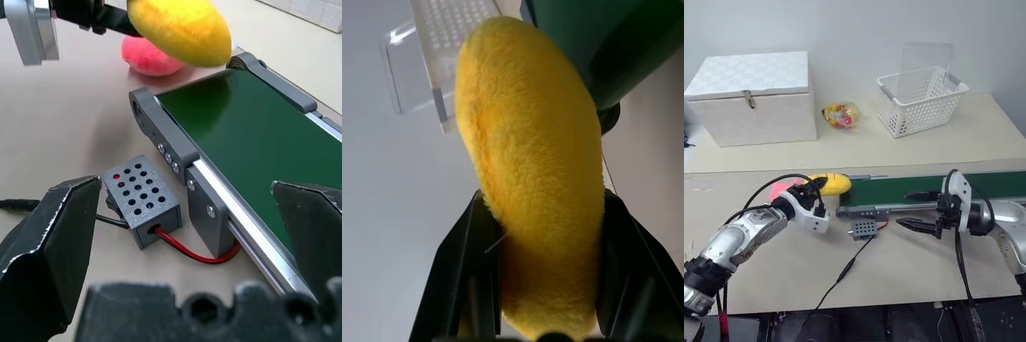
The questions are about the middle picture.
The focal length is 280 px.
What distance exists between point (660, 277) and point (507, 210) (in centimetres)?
3.5

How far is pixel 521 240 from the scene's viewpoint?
0.214ft

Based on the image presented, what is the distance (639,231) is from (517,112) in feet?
0.132

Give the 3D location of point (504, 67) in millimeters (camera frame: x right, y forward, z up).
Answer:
(-2, 62, 23)

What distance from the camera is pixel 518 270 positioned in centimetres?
6.8

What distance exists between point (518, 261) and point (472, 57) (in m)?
0.050

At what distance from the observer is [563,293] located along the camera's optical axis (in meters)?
0.068

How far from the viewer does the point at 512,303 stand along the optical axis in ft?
0.235

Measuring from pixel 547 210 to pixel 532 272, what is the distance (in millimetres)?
17

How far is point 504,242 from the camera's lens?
6.7 cm

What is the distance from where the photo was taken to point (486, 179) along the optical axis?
0.219 ft

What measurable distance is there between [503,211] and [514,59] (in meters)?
0.034

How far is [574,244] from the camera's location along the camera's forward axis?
0.209 ft

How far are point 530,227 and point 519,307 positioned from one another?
24 millimetres

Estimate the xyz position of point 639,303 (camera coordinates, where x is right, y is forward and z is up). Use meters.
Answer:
(0.028, 0.060, -0.029)

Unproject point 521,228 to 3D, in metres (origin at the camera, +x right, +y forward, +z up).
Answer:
(0.002, 0.064, -0.013)

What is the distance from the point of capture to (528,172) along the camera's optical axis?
0.061 meters

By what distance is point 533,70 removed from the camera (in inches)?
2.40
